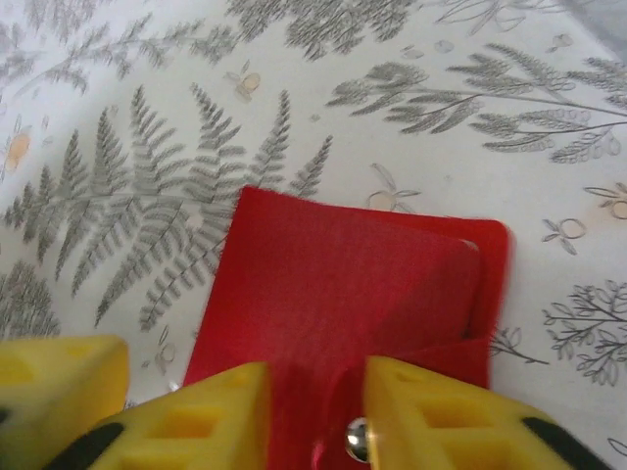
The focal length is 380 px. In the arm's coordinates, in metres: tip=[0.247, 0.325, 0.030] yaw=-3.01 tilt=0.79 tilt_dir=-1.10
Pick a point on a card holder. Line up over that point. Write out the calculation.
Card holder: pixel (343, 285)
Spot straight below the gripper: (330, 378)
Gap right in the image ≈ 0.004 m
Gap up in the image ≈ 0.025 m
Image right, in the arm's axes = (cos(yaw), sin(yaw)) = (cos(-3.01), sin(-3.01)) = (-0.991, -0.131)
Image up, in the arm's axes = (-sin(yaw), cos(yaw)) = (0.131, -0.991)
Move = gap right * image right + gap up * image up = 0.004 * (-0.991, -0.131) + 0.025 * (0.131, -0.991) = (-0.001, -0.025) m
New position = tip + move = (0.247, 0.325) + (-0.001, -0.025) = (0.246, 0.300) m
Length of the move = sqrt((-0.001)^2 + (-0.025)^2) = 0.025 m
Lined up before the move (within 0.02 m)? 0.025 >= 0.02, so no
